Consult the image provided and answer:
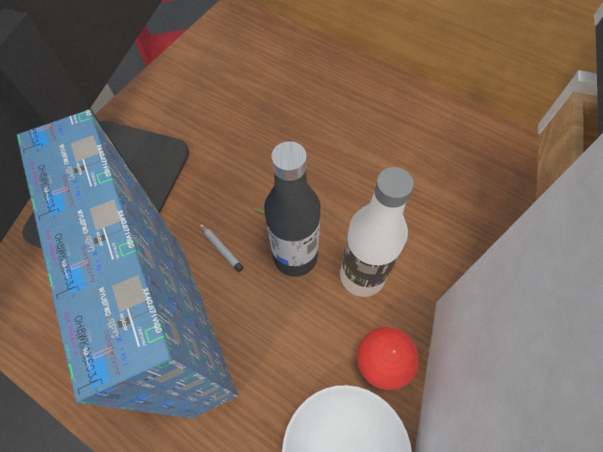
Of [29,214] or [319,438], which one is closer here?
[319,438]

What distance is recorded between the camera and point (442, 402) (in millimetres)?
417

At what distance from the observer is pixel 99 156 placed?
0.32 m

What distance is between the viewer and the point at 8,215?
17.79 inches

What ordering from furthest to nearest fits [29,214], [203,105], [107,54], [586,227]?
[203,105]
[29,214]
[107,54]
[586,227]

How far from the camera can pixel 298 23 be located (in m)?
0.78

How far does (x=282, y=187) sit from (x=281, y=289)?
0.20m

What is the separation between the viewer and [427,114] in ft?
2.23

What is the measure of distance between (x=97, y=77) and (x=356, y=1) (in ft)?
1.32

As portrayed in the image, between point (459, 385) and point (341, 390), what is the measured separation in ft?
0.47

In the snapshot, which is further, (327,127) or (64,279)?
(327,127)

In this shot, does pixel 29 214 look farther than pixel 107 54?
Yes

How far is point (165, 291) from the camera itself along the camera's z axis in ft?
1.07

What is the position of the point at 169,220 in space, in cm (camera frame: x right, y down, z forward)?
(-18.6, -0.8, 60.3)

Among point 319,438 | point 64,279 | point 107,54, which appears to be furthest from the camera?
point 107,54

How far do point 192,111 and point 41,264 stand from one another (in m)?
0.32

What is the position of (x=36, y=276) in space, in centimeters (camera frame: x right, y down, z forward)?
(-35.2, 6.7, 56.9)

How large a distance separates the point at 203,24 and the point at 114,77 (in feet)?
3.10

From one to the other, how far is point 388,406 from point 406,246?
21.0 cm

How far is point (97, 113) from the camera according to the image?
68.9cm

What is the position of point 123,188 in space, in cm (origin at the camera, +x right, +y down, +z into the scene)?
(-14.0, -2.9, 33.7)

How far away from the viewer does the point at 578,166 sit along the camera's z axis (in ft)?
0.85

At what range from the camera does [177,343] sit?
0.29 meters
